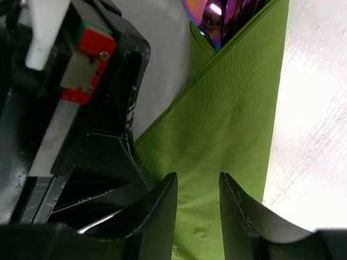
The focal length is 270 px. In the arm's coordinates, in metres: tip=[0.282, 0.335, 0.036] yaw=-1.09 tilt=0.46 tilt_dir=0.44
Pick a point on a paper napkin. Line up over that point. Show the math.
Paper napkin: at (233, 112)
Going straight down, the gripper lands at: (197, 166)
Offset right in the picture ≈ 0.021 m
Offset up in the picture ≈ 0.035 m
Picture right, in the arm's axes = (cos(yaw), sin(yaw)) = (cos(-1.09), sin(-1.09)) = (0.462, -0.887)
Picture up, in the arm's axes = (-sin(yaw), cos(yaw)) = (0.887, 0.462)
Move = offset right × picture right + offset up × picture up = 0.021 × (0.462, -0.887) + 0.035 × (0.887, 0.462) = (0.041, -0.002) m
Target = tip + move = (0.282, 0.335) + (0.041, -0.002) = (0.323, 0.333) m
Distance to move = √(0.041² + (-0.002)²) = 0.041 m
Already lined up (within 0.02 m)? 0.041 ≥ 0.02, so no
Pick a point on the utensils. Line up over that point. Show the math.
Utensils: at (223, 7)
Going straight down, the gripper lands at: (197, 166)
Offset right in the picture ≈ 0.014 m
Offset up in the picture ≈ 0.088 m
Picture right, in the arm's axes = (cos(yaw), sin(yaw)) = (cos(-1.09), sin(-1.09)) = (0.462, -0.887)
Picture up, in the arm's axes = (-sin(yaw), cos(yaw)) = (0.887, 0.462)
Move = offset right × picture right + offset up × picture up = 0.014 × (0.462, -0.887) + 0.088 × (0.887, 0.462) = (0.085, 0.028) m
Target = tip + move = (0.282, 0.335) + (0.085, 0.028) = (0.367, 0.363) m
Distance to move = √(0.085² + 0.028²) = 0.089 m
Already lined up (within 0.02 m)? 0.089 ≥ 0.02, so no
